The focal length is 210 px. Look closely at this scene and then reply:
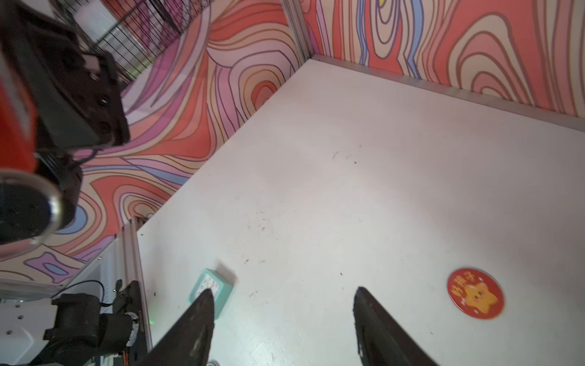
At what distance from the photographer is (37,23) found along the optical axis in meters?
0.10

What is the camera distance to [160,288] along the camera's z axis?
0.45 metres

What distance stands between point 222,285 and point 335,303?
19.0cm

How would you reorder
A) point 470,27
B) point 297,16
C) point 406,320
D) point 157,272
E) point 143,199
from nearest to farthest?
point 406,320 < point 470,27 < point 157,272 < point 297,16 < point 143,199

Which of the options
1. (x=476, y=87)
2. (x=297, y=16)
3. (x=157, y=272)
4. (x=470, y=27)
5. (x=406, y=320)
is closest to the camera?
(x=406, y=320)

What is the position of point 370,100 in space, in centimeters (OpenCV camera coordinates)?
(19.7, -16.7, 44.7)

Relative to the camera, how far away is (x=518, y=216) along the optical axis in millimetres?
257

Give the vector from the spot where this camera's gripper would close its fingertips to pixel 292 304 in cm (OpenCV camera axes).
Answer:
(2.0, 12.8, 22.5)

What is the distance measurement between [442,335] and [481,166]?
22.4 cm

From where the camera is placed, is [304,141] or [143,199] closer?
[304,141]

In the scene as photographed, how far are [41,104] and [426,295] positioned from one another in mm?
375

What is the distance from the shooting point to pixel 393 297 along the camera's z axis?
0.27m

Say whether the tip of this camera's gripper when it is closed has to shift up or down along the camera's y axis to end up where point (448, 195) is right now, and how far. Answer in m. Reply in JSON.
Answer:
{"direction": "up", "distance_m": 0.033}

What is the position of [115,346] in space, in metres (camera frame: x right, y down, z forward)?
(-0.295, 0.275, 0.365)

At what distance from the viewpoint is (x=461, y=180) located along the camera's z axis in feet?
0.99

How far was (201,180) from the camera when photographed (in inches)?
22.59

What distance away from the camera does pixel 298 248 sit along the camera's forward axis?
358 mm

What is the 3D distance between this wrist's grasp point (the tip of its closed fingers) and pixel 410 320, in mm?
252

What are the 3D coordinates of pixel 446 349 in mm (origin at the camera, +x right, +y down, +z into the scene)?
(187, 175, 230)

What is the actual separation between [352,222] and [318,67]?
0.45 metres

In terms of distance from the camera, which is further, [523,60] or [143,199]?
[143,199]

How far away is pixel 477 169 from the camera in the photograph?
0.30 m

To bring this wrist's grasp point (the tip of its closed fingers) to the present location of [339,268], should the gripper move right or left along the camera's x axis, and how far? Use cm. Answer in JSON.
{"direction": "right", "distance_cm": 9.2}

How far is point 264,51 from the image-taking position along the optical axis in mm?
607

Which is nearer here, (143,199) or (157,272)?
(157,272)

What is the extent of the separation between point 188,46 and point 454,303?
673 millimetres

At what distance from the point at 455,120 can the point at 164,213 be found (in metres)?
0.69
